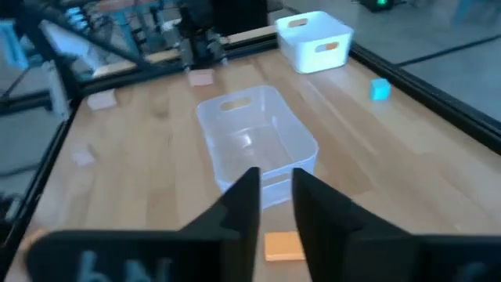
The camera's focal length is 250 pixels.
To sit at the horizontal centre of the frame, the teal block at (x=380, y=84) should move left.
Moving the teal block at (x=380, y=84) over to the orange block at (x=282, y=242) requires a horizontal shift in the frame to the left.
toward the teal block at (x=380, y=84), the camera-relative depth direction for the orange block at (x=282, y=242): farther
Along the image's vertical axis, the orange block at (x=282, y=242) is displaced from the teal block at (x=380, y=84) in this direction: down.
